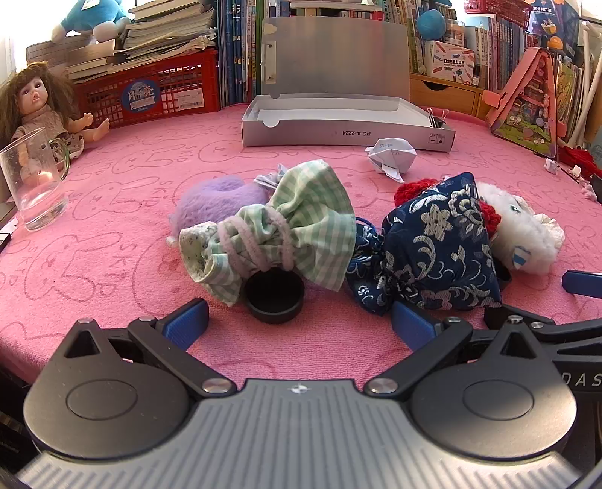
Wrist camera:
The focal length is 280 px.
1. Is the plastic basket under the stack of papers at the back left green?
No, that basket is red.
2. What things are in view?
In view are two fabric pouches, fuzzy purple and white items, a black round cap, a crumpled paper, an open shallow box, a glass cup, a doll, books, a red basket and a robot gripper.
3. distance from the navy brocade pouch at pixel (432, 245) to the green checked pouch at pixel (278, 241) (mm)? Roughly is fine.
83 millimetres.
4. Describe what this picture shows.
A robot gripper faces a cloth-covered surface holding fabric pouches, soft fuzzy items and an open box, with books and toys along the back.
5. Less than 200 millimetres from the camera: is that where pixel (274, 154) is?
No.
